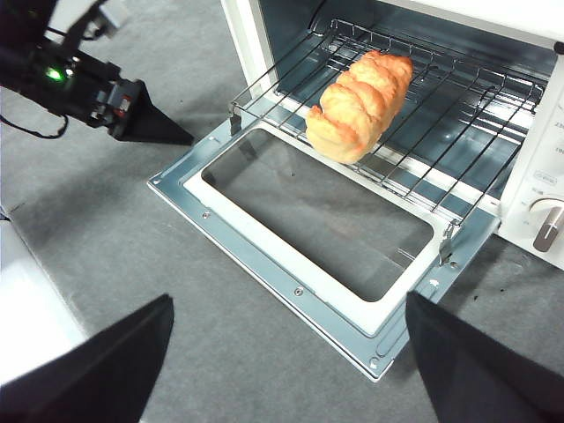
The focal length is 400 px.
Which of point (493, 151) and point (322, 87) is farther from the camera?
point (322, 87)

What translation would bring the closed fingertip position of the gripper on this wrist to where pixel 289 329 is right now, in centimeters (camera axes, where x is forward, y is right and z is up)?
(22.0, -0.1, -7.3)

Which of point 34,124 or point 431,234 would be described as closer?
point 431,234

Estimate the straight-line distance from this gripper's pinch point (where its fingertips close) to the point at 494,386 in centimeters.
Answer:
6.0

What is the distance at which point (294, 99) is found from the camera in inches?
17.39

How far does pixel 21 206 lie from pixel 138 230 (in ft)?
0.562

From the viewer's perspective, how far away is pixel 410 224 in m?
0.381

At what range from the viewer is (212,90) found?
0.554 meters

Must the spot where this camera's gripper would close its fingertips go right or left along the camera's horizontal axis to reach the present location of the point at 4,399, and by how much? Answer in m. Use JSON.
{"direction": "left", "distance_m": 0.051}

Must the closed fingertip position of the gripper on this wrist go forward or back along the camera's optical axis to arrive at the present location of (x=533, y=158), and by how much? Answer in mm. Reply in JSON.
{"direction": "forward", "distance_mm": 129}

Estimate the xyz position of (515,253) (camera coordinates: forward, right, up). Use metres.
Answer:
(0.346, 0.196, -0.037)

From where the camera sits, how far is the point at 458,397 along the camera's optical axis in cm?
9.1

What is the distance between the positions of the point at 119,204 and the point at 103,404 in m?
0.411

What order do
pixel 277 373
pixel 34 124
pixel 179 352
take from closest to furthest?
pixel 277 373, pixel 179 352, pixel 34 124

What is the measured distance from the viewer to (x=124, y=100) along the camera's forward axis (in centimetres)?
41.4

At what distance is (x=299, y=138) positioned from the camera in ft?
1.388

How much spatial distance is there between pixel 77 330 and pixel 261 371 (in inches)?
7.27

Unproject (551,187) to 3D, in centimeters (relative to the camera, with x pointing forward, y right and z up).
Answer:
(25.7, 16.9, 1.5)

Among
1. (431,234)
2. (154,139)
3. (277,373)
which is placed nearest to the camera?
(277,373)

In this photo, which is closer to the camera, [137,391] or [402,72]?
[137,391]

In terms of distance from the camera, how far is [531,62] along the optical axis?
36.5 cm

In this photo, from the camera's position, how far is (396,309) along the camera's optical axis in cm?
30.1

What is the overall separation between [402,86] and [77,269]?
1.197 ft

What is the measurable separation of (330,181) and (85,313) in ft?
0.906

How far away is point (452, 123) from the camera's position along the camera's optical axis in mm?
410

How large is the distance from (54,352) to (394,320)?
307mm

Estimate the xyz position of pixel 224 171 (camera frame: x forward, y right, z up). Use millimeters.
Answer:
(464, -76, 46)
